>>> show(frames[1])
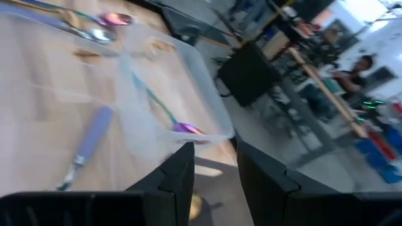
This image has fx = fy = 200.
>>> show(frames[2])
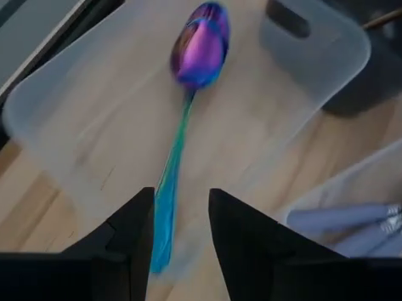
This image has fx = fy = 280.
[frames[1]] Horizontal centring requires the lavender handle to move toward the right.
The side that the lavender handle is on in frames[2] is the right.
